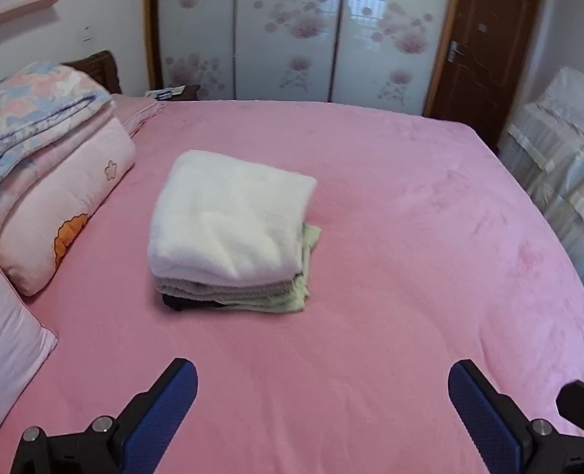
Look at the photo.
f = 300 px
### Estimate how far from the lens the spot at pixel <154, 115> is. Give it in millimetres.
1489

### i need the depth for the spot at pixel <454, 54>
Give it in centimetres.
201.8

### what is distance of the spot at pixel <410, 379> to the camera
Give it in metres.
0.463

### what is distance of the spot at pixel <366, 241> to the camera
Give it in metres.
0.741

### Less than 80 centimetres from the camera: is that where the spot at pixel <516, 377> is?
Yes.

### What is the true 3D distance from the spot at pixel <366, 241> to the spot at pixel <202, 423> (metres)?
0.561

